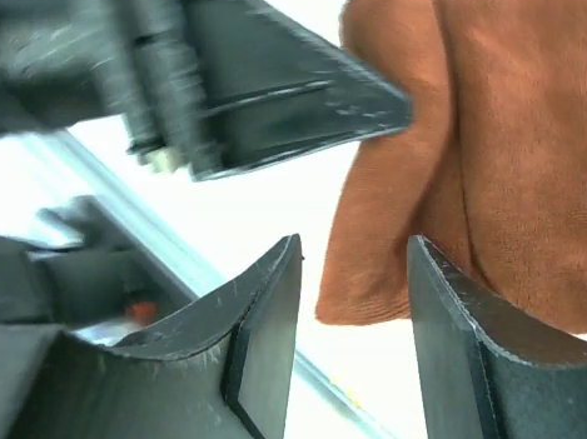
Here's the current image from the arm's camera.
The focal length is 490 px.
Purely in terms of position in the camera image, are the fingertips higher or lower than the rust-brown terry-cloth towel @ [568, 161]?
lower
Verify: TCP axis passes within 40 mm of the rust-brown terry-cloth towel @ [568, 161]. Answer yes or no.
no
